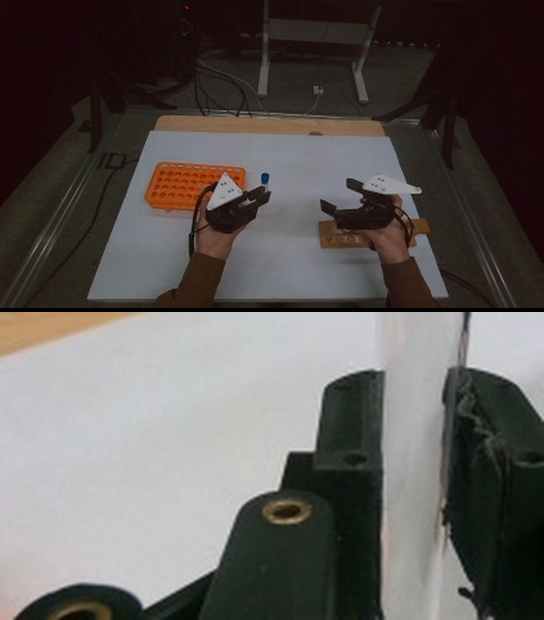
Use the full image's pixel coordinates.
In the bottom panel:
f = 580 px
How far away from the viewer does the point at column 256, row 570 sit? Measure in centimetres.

Looks like 6.4 centimetres.

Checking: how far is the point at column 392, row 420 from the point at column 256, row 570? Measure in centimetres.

Approximately 2.9 centimetres.

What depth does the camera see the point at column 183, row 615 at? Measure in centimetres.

Looks like 7.2 centimetres.

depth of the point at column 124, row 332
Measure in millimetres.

Roughly 429 millimetres.

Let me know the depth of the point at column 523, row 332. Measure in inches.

The camera is 17.6 inches from the point at column 523, row 332.

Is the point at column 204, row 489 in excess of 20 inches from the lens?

no

